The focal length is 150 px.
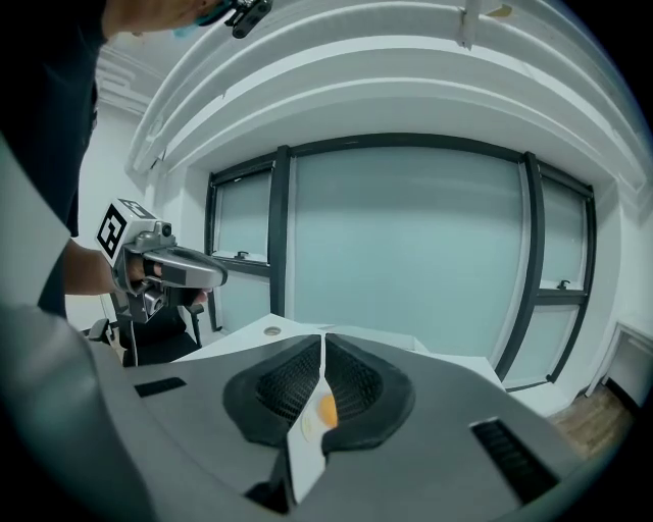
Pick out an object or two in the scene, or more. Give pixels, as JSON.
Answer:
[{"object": "food", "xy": [327, 411]}]

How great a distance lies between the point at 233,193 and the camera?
1.286m

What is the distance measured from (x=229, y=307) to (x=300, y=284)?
94.5 cm

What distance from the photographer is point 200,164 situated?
3.479ft

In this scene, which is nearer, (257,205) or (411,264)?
(411,264)

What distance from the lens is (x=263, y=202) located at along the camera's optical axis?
1153 mm

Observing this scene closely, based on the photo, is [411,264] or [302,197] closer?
[411,264]

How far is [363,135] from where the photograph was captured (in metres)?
0.803

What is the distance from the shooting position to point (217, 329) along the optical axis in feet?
4.907

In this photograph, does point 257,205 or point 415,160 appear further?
point 257,205

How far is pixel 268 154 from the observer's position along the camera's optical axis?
104.1 cm

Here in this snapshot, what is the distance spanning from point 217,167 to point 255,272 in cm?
110.3

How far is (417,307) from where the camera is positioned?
0.841 meters

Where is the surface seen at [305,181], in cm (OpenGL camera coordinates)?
(-14.1, 54.4, -103.0)

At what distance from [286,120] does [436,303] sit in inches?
54.50

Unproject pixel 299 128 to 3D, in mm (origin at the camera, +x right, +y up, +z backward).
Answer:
(-158, 788, -772)

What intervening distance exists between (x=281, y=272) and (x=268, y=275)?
0.127m

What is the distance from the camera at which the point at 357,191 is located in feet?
2.997
